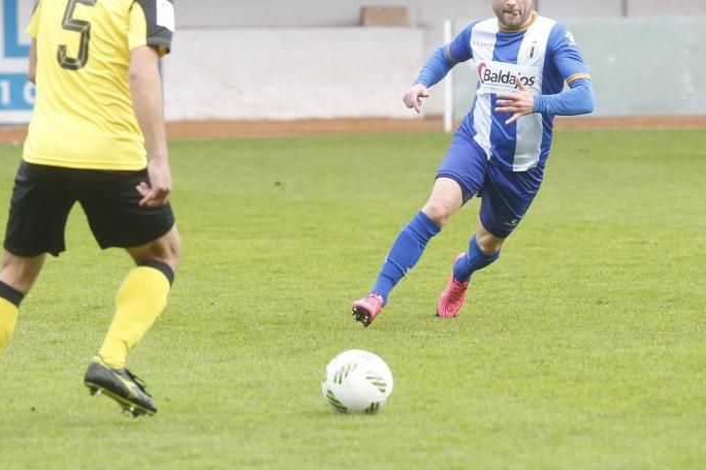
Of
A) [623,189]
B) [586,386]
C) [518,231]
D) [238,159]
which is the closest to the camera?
[586,386]

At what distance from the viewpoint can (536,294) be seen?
1757 centimetres

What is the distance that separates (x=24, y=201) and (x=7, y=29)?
31.3 m

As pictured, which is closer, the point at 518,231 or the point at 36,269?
the point at 36,269

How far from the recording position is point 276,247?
21.7 metres

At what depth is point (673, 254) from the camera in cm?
2042

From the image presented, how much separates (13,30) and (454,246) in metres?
21.3

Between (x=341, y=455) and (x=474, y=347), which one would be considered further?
(x=474, y=347)

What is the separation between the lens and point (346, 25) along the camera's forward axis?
47882 millimetres

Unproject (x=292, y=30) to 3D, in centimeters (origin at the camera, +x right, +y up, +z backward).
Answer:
(-76, 258, -4512)

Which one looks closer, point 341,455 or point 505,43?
point 341,455

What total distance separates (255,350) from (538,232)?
850 cm

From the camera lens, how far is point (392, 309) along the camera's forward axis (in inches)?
666

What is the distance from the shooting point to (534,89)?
52.9 ft

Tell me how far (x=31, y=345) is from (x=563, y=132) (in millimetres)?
26231

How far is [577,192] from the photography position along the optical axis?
2798cm

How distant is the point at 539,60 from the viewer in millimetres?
16038

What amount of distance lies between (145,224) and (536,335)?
3.80 m

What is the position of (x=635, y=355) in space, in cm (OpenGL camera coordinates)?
(110, -47, -1395)

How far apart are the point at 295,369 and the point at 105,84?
247cm

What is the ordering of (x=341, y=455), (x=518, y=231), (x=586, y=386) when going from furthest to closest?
(x=518, y=231), (x=586, y=386), (x=341, y=455)

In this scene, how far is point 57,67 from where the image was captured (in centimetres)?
1154

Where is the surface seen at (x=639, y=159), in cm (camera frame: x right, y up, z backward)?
(268, 71, -3360)
